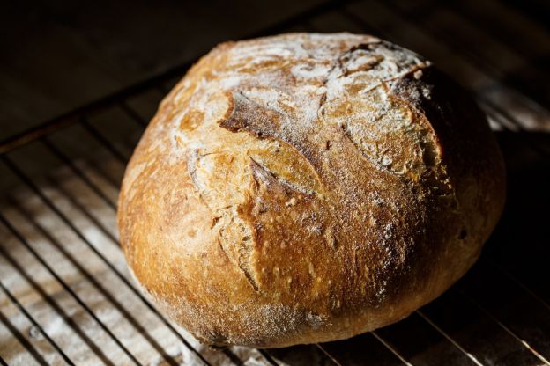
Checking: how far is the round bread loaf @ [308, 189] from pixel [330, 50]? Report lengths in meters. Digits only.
0.101
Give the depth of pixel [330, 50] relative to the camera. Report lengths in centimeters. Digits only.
63.5
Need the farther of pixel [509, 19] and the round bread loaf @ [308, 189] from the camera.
pixel [509, 19]
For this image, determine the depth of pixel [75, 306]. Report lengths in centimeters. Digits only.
67.0
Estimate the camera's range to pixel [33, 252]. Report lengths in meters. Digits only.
0.681
